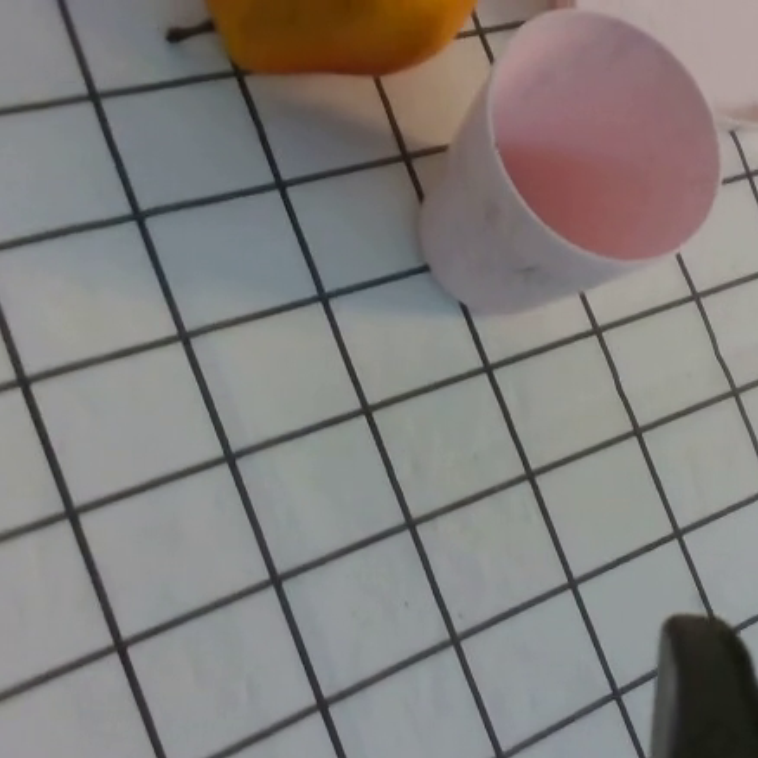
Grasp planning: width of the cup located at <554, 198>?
roughly 7.3 centimeters
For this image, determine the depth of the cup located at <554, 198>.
It's roughly 37.9 centimeters from the lens.
